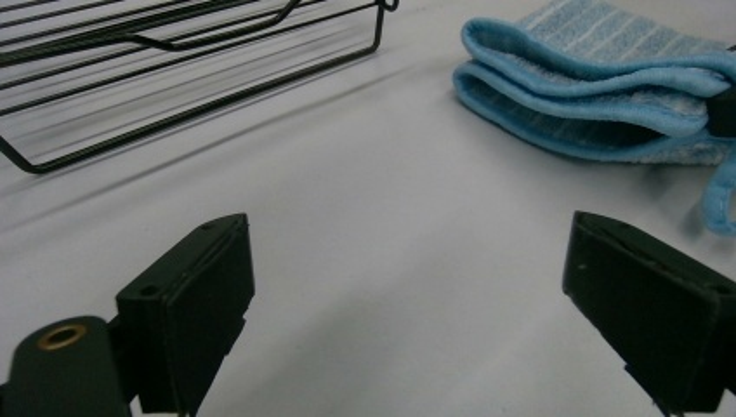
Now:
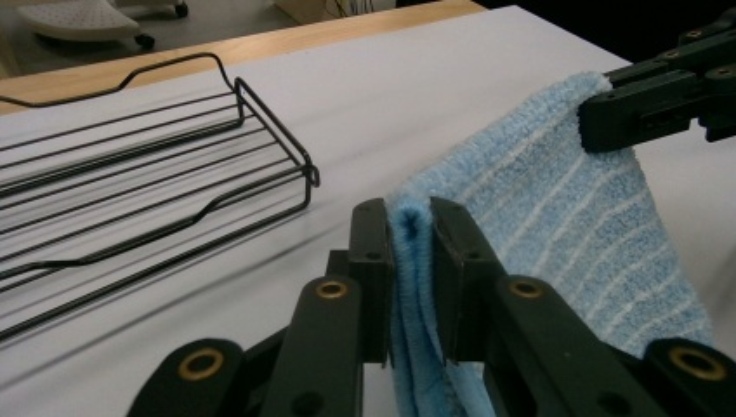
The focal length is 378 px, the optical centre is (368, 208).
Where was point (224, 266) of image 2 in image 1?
[302, 98]
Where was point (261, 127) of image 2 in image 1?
out of view
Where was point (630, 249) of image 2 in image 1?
out of view
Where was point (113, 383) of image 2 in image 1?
[213, 185]
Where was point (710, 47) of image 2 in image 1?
out of view
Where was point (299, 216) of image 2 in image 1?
[368, 59]
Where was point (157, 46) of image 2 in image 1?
out of view
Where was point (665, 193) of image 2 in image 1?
out of view
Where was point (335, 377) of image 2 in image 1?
on the gripper
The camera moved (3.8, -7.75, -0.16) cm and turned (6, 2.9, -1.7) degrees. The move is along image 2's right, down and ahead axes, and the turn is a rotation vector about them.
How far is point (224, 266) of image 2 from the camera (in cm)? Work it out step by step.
In image 1: (302, 98)
Lens distortion: small
Corrected for the turn = (302, 98) rotated by (-6, -2.9, 1.7) degrees = (287, 137)
Disparity in y = 137 - 266 = -129 px
Pixels from centre = 137 - 208 = -71 px
Depth = (focal length * move down - pixels from centre * move ahead) / disparity = (378 * (-7.75) - (-71) * (-0.16)) / (-129) = (-2929.5 - 11.36) / (-129) = -2940.86 / (-129) = 22.8 cm
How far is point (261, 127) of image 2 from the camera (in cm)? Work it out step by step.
In image 1: out of view, so can't triangulate
Estimated depth ≈ 31.8 cm
